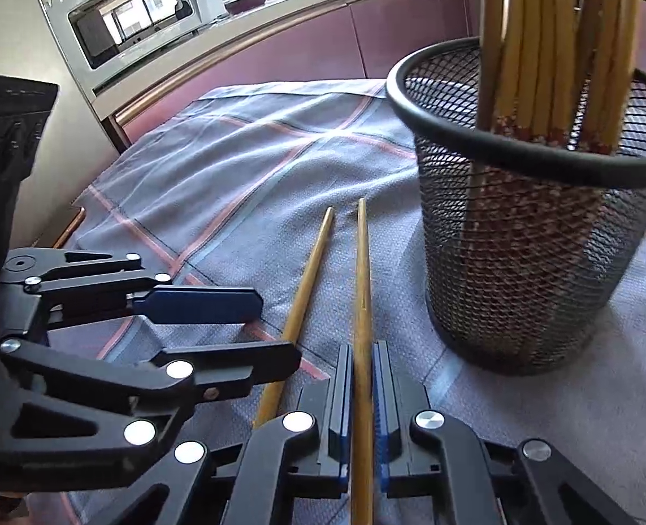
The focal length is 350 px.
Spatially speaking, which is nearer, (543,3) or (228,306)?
(543,3)

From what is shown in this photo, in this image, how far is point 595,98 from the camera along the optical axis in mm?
75

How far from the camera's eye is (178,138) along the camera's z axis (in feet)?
1.16

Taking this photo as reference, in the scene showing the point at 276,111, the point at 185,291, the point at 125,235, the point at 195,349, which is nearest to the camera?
the point at 195,349

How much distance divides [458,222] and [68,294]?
145 millimetres

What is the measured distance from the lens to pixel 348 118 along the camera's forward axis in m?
0.27

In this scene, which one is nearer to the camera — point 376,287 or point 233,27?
point 376,287

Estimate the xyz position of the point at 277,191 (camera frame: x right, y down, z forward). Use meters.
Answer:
(-0.031, -0.047, 0.228)

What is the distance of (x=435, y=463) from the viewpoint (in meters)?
0.07

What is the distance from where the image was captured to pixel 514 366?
111mm

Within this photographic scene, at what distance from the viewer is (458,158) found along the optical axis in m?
0.07

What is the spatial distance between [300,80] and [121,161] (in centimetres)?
56.5

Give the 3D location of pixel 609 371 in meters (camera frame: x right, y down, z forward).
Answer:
(0.111, 0.043, 0.096)

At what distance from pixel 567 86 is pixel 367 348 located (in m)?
0.12

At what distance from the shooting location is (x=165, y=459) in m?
0.06

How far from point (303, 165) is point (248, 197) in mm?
44

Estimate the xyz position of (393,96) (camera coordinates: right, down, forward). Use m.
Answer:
(0.016, -0.040, 0.076)

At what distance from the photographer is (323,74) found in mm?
845

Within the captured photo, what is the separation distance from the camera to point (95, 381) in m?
0.08

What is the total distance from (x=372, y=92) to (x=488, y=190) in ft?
0.83

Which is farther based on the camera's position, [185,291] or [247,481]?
[185,291]

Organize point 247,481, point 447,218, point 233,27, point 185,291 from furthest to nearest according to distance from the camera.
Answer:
point 233,27 > point 185,291 > point 447,218 > point 247,481

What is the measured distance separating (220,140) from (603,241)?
31.5cm
